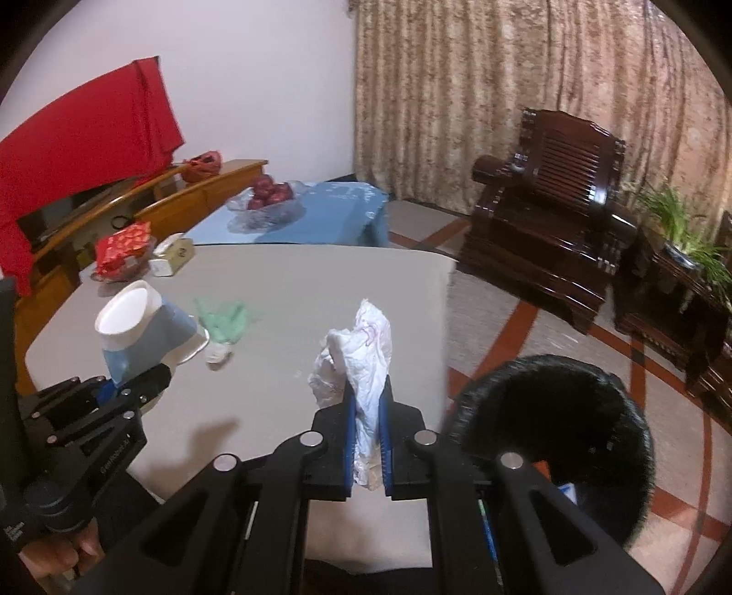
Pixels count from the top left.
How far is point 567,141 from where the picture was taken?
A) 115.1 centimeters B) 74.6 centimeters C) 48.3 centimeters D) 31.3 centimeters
A)
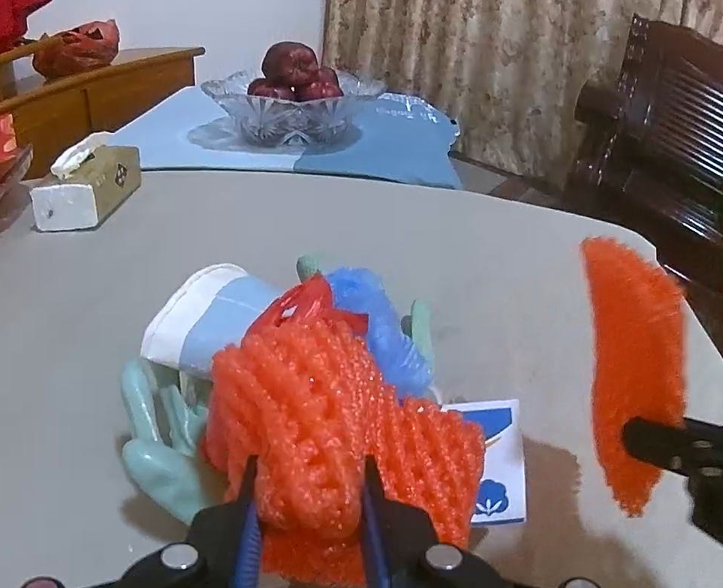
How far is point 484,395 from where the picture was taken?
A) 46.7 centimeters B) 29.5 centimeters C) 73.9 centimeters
B)
